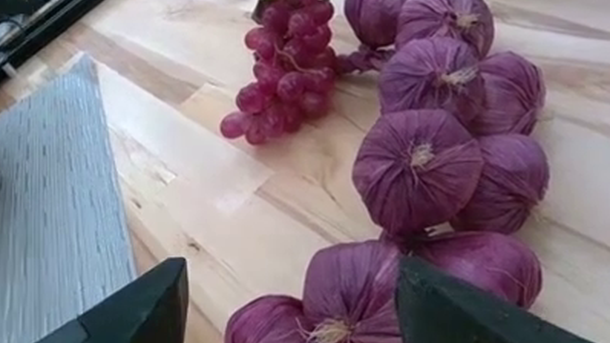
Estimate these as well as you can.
Seen from the camera, of the spot at 386,198 and the spot at 43,147 the further one is the spot at 43,147.
The Euclidean distance from the spot at 584,215 to the spot at 236,209 measures 18.9 cm.
Seen from the camera, the spot at 19,290 lies at a depth of 33.8 cm.
Relative to the camera, the spot at 89,265 sits at a depth of 33.1 cm.
